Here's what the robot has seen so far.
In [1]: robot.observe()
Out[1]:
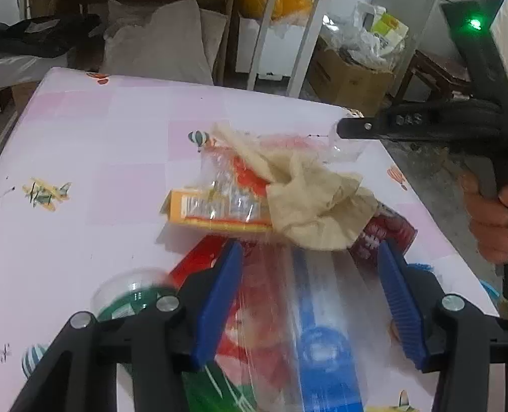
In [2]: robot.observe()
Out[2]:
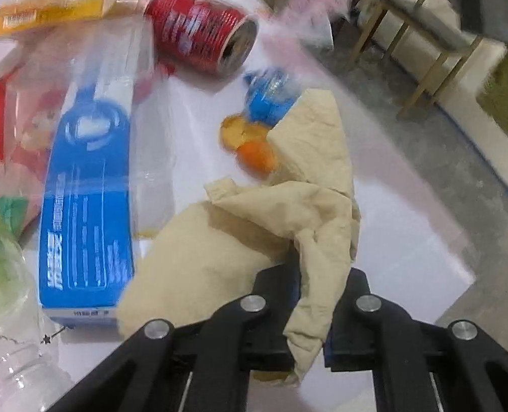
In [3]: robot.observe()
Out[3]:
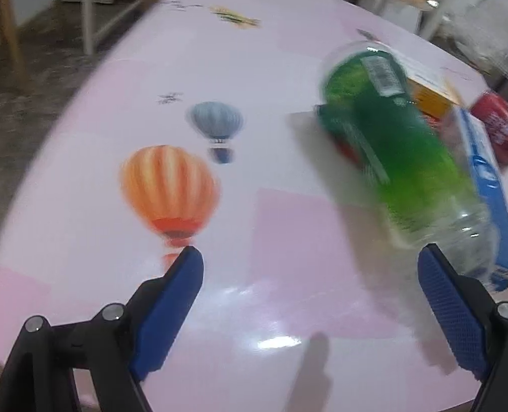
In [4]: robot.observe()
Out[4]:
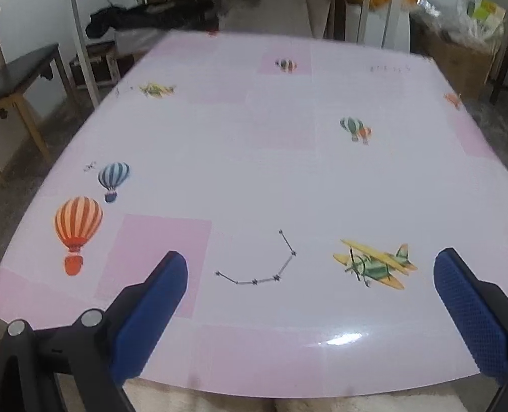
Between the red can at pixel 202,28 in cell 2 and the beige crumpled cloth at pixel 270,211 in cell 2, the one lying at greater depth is the red can.
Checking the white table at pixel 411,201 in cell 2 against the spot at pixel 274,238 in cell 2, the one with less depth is the spot at pixel 274,238 in cell 2.
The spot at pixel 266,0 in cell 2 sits one hundred twenty-eight centimetres from the camera.
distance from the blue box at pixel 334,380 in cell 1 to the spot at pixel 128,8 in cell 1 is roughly one hundred thirty-four centimetres
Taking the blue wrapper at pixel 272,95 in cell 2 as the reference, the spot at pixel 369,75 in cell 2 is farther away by one hundred eleven centimetres.
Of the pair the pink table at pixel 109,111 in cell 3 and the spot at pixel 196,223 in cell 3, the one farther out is the pink table at pixel 109,111 in cell 3.
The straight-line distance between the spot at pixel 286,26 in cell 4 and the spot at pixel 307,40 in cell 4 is seventy-four centimetres.
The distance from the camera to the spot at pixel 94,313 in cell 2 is thirteen centimetres.
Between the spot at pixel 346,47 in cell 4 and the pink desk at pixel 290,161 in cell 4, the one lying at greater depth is the spot at pixel 346,47 in cell 4.
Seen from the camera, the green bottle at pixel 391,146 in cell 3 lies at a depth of seventeen centimetres.
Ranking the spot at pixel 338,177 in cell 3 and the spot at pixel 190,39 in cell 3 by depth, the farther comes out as the spot at pixel 190,39 in cell 3.
